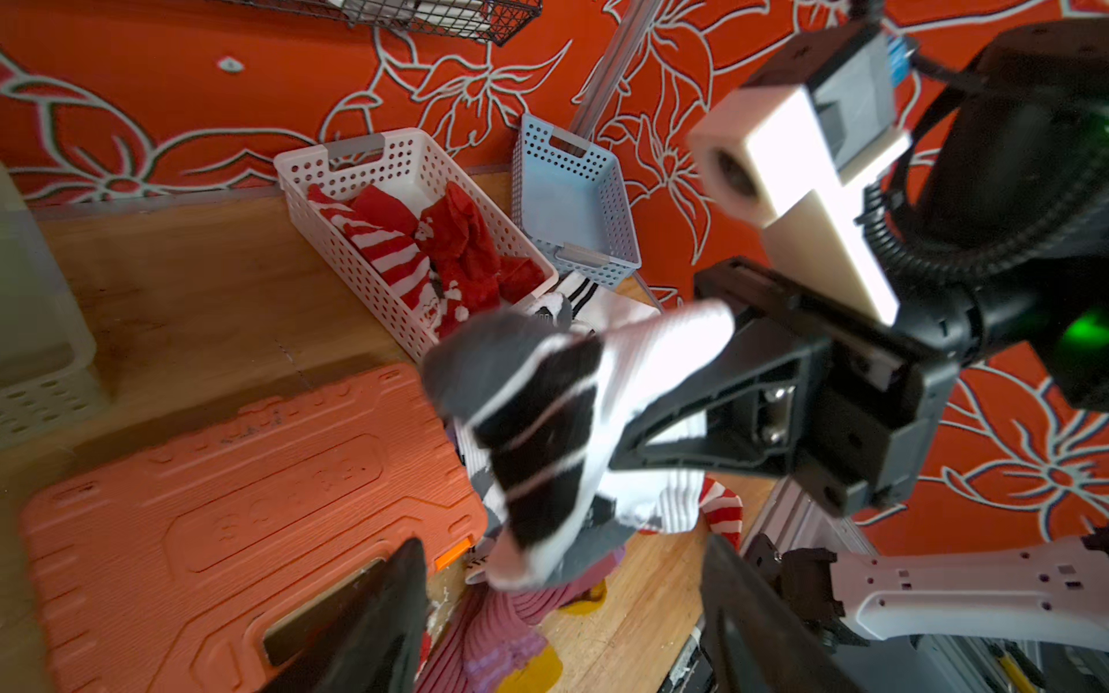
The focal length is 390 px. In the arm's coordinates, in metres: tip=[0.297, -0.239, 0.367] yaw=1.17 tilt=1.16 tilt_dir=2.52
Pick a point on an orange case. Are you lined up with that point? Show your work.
Orange case: at (186, 542)
Where the gripper would land if lowered straight down: (526, 568)
Offset right in the image ≈ -0.153 m
Offset up in the image ≈ 0.040 m
Image right, in the arm's axes = (cos(yaw), sin(yaw)) = (cos(1.17), sin(1.17)) = (0.390, 0.921)
Image up, in the arm's axes = (-sin(yaw), cos(yaw)) = (-0.921, 0.390)
Move = offset right × image right + offset up × image up = -0.153 × (0.390, 0.921) + 0.040 × (-0.921, 0.390) = (-0.097, -0.125) m
New position = tip + move = (0.297, -0.239) + (-0.097, -0.125) = (0.200, -0.364) m
Length of the move = √((-0.097)² + (-0.125)²) = 0.158 m
Lined up (within 0.02 m)? 0.158 ≥ 0.02, so no
